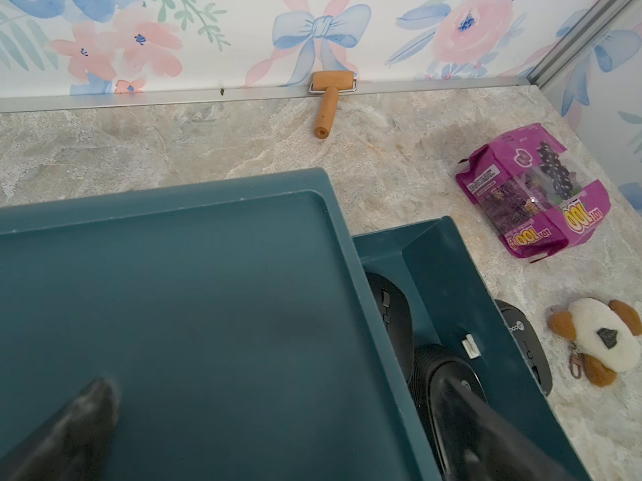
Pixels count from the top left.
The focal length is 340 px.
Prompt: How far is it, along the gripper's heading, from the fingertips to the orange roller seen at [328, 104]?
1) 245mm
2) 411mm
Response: 2)

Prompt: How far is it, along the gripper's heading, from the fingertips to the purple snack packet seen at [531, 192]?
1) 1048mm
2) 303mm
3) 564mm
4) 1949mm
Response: 2)

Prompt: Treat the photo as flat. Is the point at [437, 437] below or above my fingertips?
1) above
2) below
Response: 2)

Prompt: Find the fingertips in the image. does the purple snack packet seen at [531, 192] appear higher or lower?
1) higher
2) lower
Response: 1)

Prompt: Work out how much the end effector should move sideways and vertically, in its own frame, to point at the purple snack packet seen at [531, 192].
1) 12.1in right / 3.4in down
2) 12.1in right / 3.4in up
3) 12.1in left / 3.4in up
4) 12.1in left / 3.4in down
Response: 1)

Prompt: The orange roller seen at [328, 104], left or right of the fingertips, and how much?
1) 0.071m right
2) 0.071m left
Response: 1)

